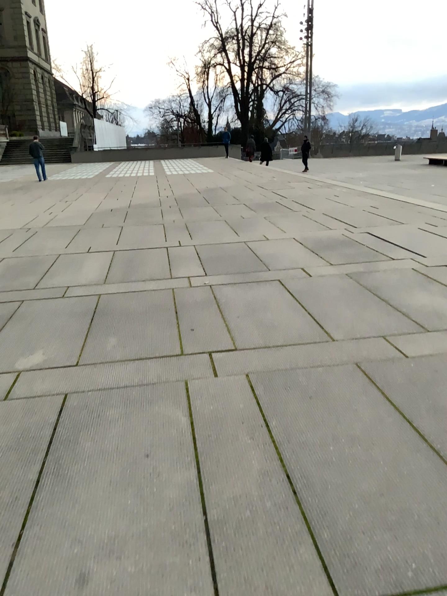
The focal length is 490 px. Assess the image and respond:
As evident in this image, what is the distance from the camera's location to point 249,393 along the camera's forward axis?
118 inches

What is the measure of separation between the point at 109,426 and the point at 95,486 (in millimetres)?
495

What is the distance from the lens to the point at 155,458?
2420mm

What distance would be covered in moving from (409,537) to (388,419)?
0.84 metres

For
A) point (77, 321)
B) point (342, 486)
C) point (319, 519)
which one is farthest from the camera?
point (77, 321)

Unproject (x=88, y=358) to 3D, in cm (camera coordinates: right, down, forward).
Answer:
(-97, 49, 358)

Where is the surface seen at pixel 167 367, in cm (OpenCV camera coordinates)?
(-38, 53, 339)

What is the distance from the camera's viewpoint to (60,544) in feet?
6.32

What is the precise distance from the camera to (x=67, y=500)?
2160mm

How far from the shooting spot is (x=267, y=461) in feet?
7.75

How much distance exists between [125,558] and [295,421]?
116 centimetres

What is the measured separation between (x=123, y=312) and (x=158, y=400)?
5.47 feet

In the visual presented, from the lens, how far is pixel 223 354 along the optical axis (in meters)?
3.57

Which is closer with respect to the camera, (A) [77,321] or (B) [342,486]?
(B) [342,486]

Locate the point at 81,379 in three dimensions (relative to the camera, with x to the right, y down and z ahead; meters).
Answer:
(-0.94, 0.58, 3.28)

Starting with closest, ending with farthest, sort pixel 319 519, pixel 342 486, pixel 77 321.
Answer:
pixel 319 519 → pixel 342 486 → pixel 77 321

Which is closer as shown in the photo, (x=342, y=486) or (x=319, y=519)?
(x=319, y=519)

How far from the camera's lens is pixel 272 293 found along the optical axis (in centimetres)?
486

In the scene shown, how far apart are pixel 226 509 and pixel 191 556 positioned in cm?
27

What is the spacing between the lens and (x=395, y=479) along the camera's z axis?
2.20 m

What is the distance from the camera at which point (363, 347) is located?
3.59 metres

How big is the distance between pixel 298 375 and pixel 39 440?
1597 mm
